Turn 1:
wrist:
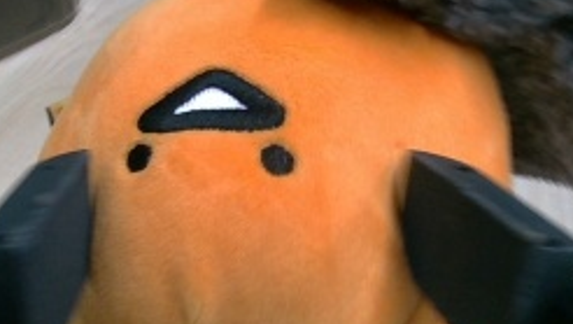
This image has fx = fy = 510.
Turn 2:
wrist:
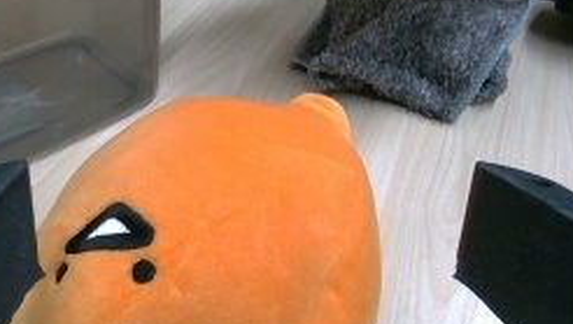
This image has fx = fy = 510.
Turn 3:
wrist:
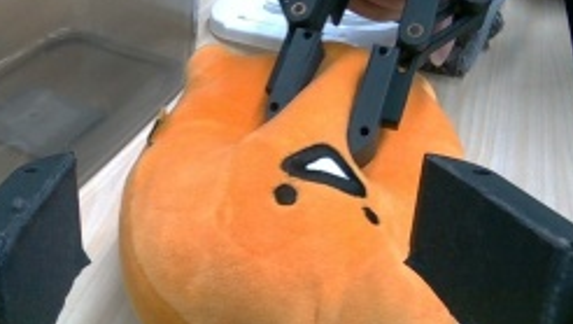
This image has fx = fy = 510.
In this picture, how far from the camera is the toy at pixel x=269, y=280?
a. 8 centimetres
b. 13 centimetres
b

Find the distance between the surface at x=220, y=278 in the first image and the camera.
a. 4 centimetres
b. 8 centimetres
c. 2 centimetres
b

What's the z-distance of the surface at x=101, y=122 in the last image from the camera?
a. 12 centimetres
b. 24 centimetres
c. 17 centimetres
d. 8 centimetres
b

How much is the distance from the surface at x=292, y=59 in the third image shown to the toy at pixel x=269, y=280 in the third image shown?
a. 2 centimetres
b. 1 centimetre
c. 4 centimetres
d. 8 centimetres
d

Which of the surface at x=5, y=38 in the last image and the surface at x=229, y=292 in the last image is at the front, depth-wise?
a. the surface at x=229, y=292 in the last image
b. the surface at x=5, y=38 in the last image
a

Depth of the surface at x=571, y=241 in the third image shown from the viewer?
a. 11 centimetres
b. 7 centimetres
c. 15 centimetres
b

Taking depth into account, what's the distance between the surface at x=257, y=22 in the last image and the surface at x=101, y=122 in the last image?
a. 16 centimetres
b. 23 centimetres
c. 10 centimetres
a

